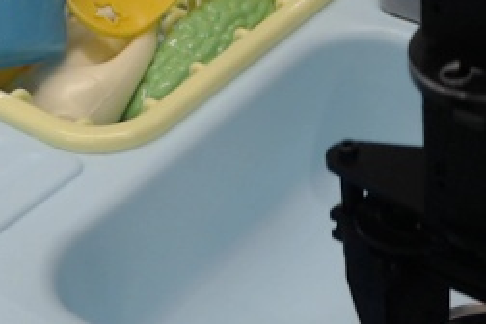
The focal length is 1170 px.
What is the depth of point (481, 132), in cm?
26.3
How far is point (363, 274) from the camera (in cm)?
31.5
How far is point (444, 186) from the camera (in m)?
0.28
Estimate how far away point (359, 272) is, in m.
0.32
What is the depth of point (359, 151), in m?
0.31
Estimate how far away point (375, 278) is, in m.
0.31
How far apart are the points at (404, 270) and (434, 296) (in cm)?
2.4
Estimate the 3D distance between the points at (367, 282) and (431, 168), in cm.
4.7
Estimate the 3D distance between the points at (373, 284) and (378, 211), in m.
0.02
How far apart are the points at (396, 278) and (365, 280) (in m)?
0.008
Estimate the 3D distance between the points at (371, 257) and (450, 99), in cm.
6.8
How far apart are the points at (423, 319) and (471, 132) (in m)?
0.09
